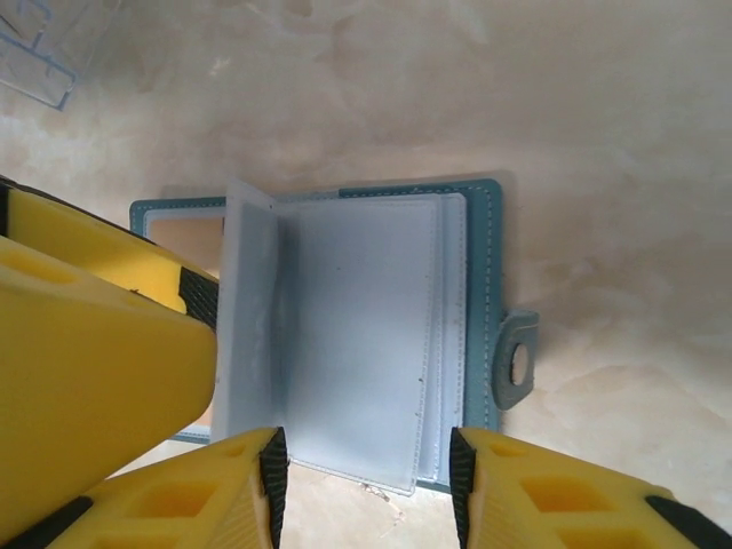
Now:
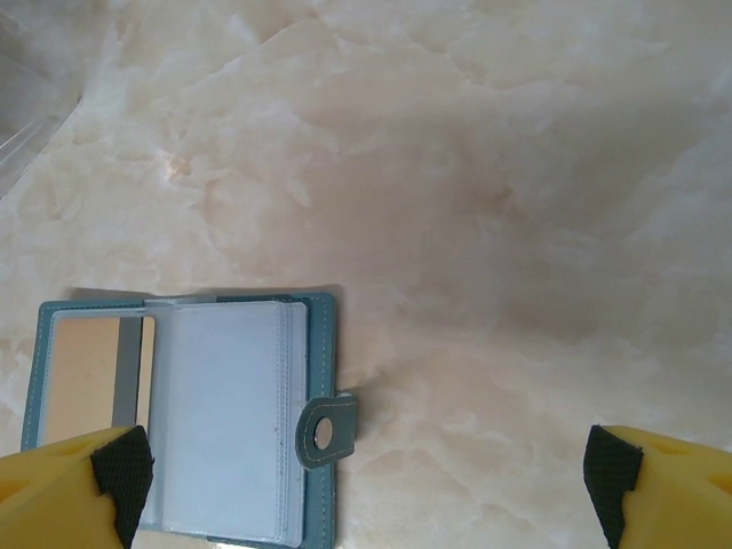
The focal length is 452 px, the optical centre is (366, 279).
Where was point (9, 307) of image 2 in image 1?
[108, 198]
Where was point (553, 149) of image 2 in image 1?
out of view
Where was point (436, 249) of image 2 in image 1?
[691, 90]
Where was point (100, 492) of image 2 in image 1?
on the gripper
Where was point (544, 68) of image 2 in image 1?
out of view
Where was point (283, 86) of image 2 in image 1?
out of view
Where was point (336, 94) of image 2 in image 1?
out of view
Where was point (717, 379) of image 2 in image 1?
out of view
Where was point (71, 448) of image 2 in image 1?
on the gripper
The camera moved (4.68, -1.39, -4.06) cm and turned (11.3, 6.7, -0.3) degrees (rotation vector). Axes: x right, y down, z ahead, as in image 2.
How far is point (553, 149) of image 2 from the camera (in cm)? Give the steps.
Match in image 1: out of view, so can't triangulate
Estimated depth: about 17.3 cm
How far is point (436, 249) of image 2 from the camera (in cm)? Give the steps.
Match in image 1: (691, 90)
Lens distortion: small
With the camera's turn undone = (691, 90) rotated by (-11.3, -6.7, 0.3) degrees = (602, 198)
Parallax in x = 602 - 436 = 166 px
Pixels from centre = 602 - 366 = 236 px
Depth = (focal length * move right - pixels from centre * move ahead) / parallax = (452 * 4.68 - 236 * (-4.06)) / 166 = (2115.36 - (-958.16)) / 166 = 3073.52 / 166 = 18.5 cm
